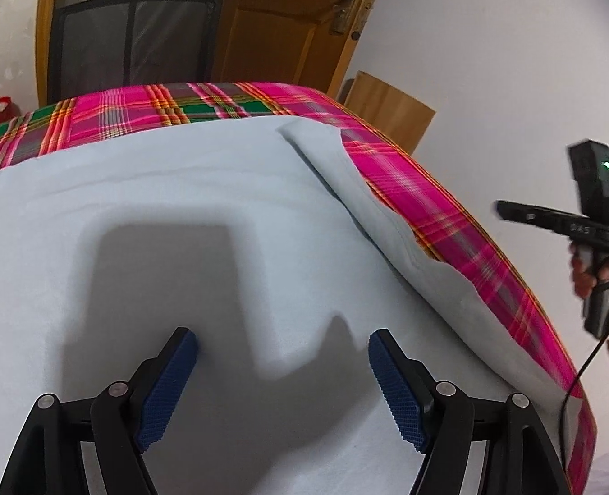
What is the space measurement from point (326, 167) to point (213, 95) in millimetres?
216

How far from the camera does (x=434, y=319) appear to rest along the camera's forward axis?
0.649 ft

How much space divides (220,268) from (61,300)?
0.105 meters

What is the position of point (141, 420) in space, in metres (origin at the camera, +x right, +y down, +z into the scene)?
(-0.046, 0.050, 0.058)

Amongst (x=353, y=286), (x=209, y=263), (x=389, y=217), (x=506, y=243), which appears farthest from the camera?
(x=506, y=243)

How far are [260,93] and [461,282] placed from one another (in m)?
0.368

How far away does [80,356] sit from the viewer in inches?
3.98

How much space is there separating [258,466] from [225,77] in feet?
3.967

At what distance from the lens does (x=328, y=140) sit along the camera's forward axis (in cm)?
29.4

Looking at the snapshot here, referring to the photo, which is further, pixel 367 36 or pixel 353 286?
pixel 367 36

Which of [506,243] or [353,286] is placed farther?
[506,243]

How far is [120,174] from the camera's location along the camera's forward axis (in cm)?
19.1

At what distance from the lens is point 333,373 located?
0.482 feet

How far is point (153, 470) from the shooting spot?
0.082 m

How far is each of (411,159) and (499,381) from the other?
30.0 cm

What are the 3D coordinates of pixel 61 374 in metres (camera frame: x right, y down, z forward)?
(-0.124, 0.065, 0.090)

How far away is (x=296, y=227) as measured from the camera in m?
0.215

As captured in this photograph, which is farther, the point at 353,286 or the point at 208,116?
the point at 208,116

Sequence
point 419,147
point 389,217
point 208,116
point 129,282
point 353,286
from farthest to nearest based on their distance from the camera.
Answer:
point 419,147, point 208,116, point 389,217, point 353,286, point 129,282

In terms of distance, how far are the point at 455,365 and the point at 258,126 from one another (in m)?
0.316

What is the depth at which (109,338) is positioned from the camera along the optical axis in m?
0.115

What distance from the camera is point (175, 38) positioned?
0.999 m

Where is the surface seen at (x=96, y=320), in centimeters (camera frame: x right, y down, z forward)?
(-11.4, 4.0, 11.8)
